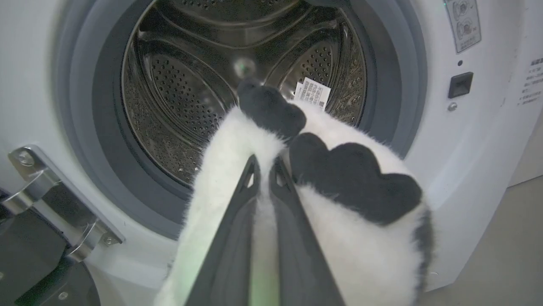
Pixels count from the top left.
Measured from the camera, the grey gasket at (382, 85) sits behind pixel (40, 98) by 2.2 inches.
Measured from the camera, pixel (292, 32) sits behind pixel (376, 116) by 11.2 inches.
Measured from the camera, pixel (155, 218) sits behind pixel (460, 84) by 1.9 inches.
As for pixel (289, 43) and pixel (407, 87), the farther away is pixel (289, 43).
The z-distance from the camera to the hinge bracket at (51, 200) is 7.9 inches.
The distance separating the hinge bracket at (51, 200) and the grey gasket at (382, 85) is roughly 14.2 inches.
